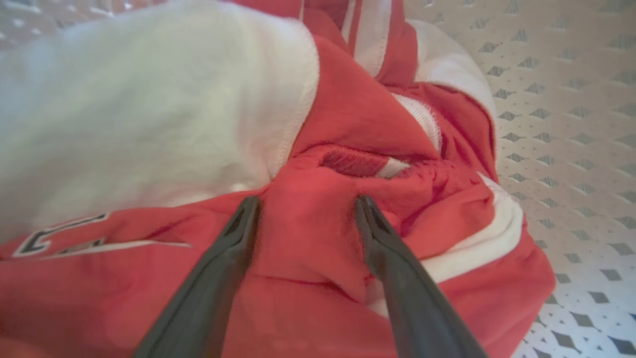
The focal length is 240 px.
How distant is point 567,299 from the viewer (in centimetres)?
10.9
